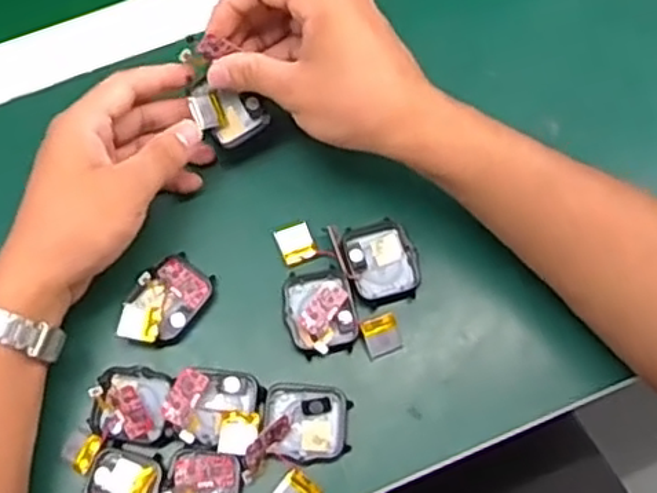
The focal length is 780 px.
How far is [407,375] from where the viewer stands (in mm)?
427

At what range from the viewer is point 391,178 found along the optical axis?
0.453 m

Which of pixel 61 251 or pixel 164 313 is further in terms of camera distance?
pixel 164 313

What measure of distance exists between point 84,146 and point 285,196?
0.122 metres

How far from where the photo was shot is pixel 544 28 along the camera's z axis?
50.7 centimetres

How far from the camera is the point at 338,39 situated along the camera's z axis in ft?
1.263

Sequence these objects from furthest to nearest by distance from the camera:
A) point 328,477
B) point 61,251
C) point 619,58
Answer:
point 619,58 → point 328,477 → point 61,251

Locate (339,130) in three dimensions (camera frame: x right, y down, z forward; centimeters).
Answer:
(0.6, -5.9, 40.0)

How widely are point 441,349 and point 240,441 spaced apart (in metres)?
0.120

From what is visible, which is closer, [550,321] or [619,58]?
[550,321]

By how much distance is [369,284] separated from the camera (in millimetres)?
435

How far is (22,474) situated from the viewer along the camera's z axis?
1.220ft

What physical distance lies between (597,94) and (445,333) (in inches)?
7.10

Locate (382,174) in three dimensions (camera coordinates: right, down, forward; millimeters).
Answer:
(31, -42, 455)

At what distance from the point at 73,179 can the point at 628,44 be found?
352mm

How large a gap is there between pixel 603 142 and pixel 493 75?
3.08 inches

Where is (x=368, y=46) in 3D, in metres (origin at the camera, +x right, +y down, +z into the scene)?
(0.019, -0.098, 0.385)

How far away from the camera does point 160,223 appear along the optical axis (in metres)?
0.451

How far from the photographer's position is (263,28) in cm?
44.1

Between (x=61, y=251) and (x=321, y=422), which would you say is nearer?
(x=61, y=251)

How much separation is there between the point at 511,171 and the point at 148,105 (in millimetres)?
199

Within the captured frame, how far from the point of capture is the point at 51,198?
37.0 cm

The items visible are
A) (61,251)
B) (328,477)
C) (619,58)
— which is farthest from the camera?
(619,58)
